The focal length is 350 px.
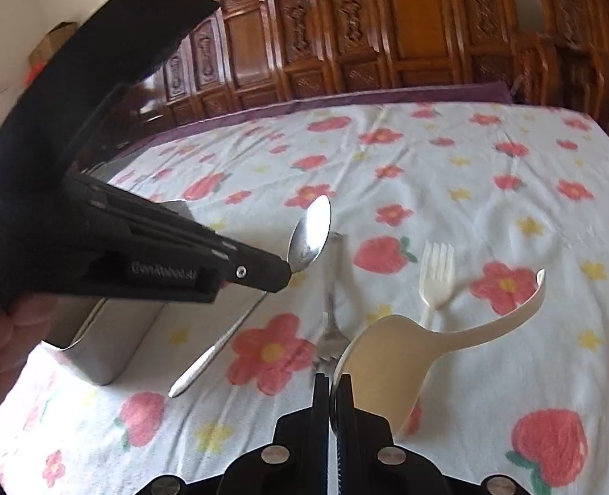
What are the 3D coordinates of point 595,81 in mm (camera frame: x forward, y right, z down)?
(519, 630, -414)

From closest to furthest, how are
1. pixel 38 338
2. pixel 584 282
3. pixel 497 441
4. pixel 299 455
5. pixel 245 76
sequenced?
pixel 299 455, pixel 38 338, pixel 497 441, pixel 584 282, pixel 245 76

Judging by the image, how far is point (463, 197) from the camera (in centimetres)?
33.2

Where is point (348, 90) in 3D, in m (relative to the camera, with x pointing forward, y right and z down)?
(1.258, 0.159, -0.613)

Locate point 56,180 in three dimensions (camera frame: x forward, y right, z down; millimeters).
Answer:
(84, -73, -23)

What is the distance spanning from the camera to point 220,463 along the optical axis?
0.182m

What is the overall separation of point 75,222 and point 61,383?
0.309 meters

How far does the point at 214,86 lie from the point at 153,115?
46.6cm

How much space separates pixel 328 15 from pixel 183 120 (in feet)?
2.925

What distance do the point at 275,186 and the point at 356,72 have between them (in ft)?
3.235

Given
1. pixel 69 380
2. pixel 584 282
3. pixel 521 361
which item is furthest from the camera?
pixel 69 380

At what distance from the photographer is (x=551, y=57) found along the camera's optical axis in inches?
19.24

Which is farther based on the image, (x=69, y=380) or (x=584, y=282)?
(x=69, y=380)

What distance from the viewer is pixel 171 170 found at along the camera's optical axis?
66.8cm

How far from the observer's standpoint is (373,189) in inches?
15.12

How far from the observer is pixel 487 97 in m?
0.900

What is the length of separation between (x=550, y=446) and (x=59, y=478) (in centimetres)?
36.0

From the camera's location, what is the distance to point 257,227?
1.260ft

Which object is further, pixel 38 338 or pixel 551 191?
pixel 551 191

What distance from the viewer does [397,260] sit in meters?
0.283

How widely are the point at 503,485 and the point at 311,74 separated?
144.1 cm

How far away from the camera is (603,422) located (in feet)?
0.418

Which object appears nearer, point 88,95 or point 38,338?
point 88,95
